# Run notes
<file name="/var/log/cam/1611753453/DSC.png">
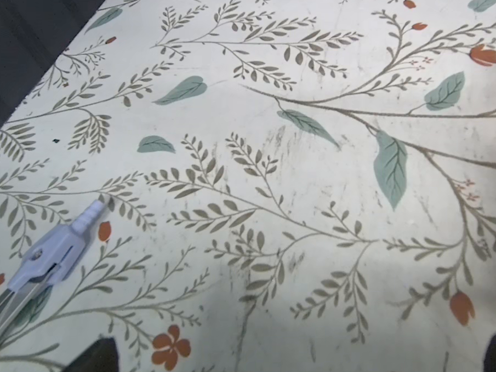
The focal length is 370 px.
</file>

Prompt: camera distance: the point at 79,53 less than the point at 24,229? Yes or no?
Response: no

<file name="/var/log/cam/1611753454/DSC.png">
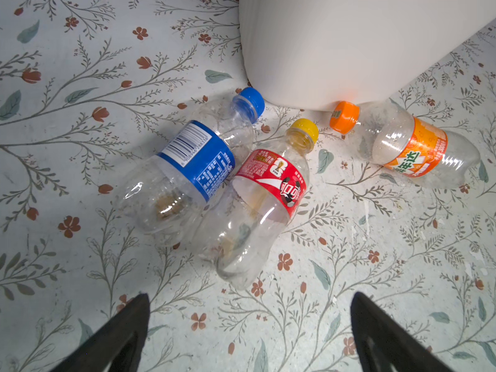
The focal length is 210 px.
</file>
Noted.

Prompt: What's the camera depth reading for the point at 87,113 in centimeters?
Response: 20.9 centimetres

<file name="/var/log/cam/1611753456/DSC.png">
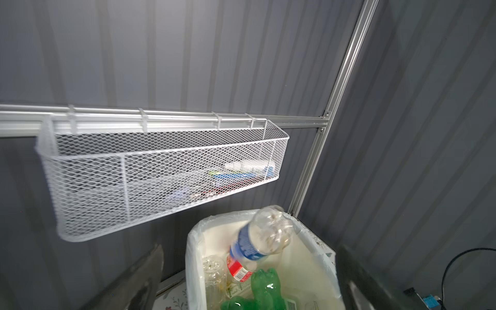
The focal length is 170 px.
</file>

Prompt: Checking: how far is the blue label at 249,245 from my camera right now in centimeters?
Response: 35.8 centimetres

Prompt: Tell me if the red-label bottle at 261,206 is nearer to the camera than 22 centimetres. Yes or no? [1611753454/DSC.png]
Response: yes

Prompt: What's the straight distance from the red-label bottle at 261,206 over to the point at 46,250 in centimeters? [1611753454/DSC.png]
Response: 18.0 centimetres

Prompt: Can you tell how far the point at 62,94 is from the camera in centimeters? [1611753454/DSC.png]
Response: 20.9 centimetres

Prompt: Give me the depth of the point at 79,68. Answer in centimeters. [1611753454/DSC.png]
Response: 22.0 centimetres

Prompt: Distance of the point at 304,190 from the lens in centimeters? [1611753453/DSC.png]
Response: 16.8 centimetres

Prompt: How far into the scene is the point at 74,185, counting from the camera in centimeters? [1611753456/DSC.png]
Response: 18.2 centimetres

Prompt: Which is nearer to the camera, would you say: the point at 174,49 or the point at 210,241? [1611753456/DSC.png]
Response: the point at 174,49

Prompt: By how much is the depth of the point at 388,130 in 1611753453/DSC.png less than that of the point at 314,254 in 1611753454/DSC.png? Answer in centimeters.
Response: 4.5 centimetres

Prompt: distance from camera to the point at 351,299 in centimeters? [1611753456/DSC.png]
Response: 8.1 centimetres

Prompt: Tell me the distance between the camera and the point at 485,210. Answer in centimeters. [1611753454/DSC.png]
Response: 28.0 centimetres

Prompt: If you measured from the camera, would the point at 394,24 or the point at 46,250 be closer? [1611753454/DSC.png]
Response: the point at 394,24

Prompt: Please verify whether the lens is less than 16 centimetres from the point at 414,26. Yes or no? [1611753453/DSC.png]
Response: no

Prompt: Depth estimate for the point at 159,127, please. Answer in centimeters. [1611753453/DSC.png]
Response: 21.3 centimetres

